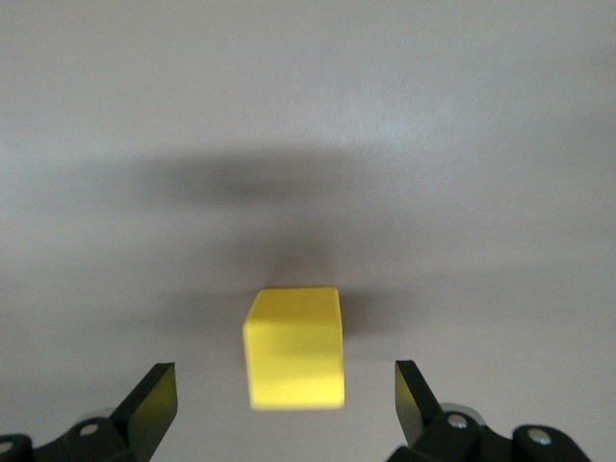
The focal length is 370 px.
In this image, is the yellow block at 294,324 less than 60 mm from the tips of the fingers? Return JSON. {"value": true}
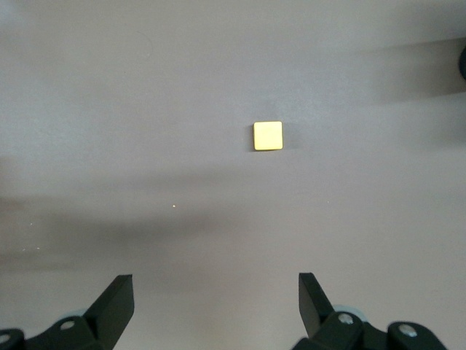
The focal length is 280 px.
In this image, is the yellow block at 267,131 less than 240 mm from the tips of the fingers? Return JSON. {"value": false}
